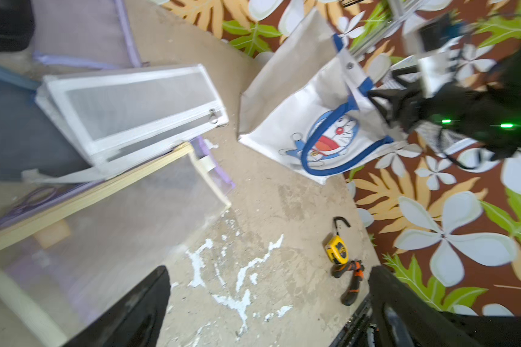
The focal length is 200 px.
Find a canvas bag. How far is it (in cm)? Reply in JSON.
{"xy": [311, 122], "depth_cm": 40.1}
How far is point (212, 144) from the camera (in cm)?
37.7
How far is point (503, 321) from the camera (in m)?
0.33
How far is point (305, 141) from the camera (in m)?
0.44
